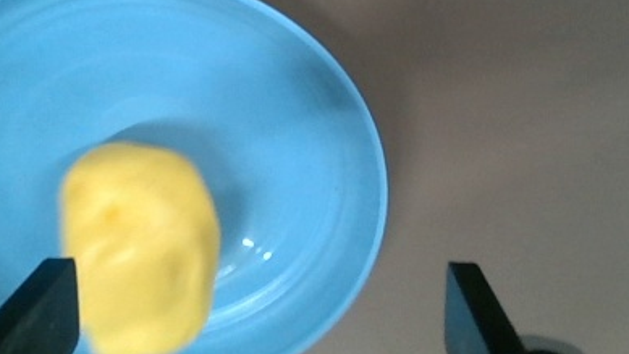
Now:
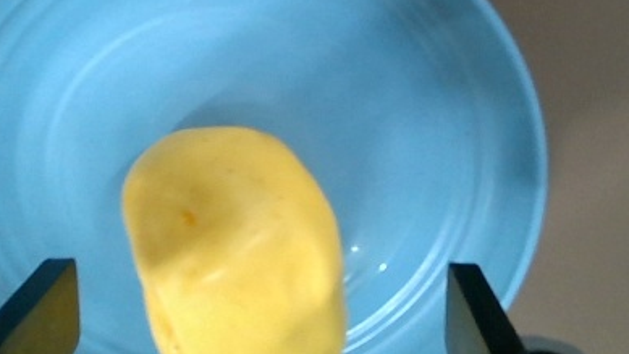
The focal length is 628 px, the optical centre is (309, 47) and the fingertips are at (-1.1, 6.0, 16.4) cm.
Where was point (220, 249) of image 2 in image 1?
[128, 241]
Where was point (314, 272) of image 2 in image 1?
[193, 269]
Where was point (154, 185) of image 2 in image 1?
[90, 183]
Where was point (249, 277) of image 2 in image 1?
[145, 265]
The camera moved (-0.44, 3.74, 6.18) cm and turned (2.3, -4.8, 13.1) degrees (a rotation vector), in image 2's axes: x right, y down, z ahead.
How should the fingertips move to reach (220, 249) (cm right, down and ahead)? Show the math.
In image 1: (128, 241)
Lens distortion: small
Corrected for the turn = (128, 241) rotated by (-2.3, 4.8, -13.1) degrees = (232, 295)
Parallax in y = 295 - 249 = 46 px
Pixels from centre = 295 - 47 = 248 px
Depth = (focal length * move down - pixels from centre * move ahead) / parallax = (628 * 3.74 - 248 * 6.18) / 46 = (2348.72 - 1532.64) / 46 = 816.08 / 46 = 17.7 cm
Right of the camera = (x - centre x) * depth / focal length = (220 - 309) * 17.7 / 628 = -2.5 cm
Down from the camera = (y - centre y) * depth / focal length = (249 - 47) * 17.7 / 628 = 5.7 cm
From the fingertips = (right, down, depth) - fingertips = (-2.5, 5.7, 17.7) - (-1.1, 6.0, 16.4) = (-1.4, -0.3, 1.3) cm
If I closed now, would that point be between the fingertips? maybe
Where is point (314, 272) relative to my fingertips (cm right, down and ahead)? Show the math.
In image 1: (193, 269)
Lens distortion: small
Corrected for the turn = (193, 269) rotated by (-2.3, 4.8, -13.1) degrees = (301, 310)
Parallax in y = 310 - 272 = 38 px
Pixels from centre = 310 - 47 = 263 px
Depth = (focal length * move down - pixels from centre * move ahead) / parallax = (628 * 3.74 - 263 * 6.18) / 38 = (2348.72 - 1625.34) / 38 = 723.38 / 38 = 19.0 cm
Right of the camera = (x - centre x) * depth / focal length = (314 - 309) * 19.0 / 628 = 0.2 cm
Down from the camera = (y - centre y) * depth / focal length = (272 - 47) * 19.0 / 628 = 6.8 cm
From the fingertips = (right, down, depth) - fingertips = (0.2, 6.8, 19.0) - (-1.1, 6.0, 16.4) = (1.3, 0.8, 2.6) cm
If I closed now, would that point be between the fingertips? no
